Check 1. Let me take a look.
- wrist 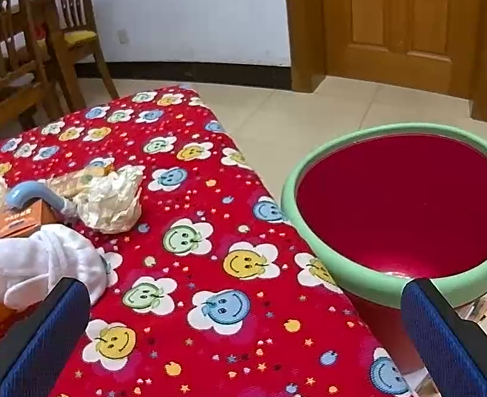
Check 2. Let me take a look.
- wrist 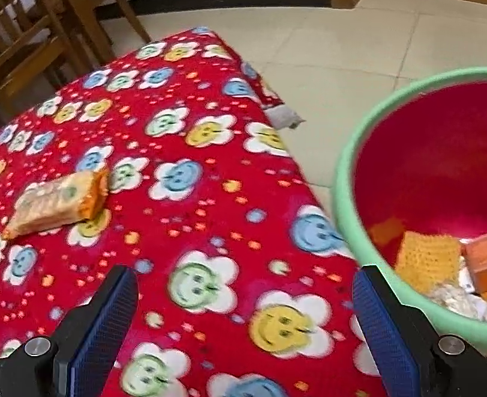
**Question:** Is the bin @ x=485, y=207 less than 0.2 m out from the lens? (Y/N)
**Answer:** N

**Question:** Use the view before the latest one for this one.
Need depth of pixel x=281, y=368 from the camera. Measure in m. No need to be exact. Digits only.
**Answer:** 0.19

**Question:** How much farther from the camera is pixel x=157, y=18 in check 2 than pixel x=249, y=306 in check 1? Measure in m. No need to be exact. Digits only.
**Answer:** 1.76

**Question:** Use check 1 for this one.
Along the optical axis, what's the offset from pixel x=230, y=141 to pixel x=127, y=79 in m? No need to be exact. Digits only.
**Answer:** 1.88

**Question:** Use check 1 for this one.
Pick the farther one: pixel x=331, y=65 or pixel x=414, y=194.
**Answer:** pixel x=331, y=65

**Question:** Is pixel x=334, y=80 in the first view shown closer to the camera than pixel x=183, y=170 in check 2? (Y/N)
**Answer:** N

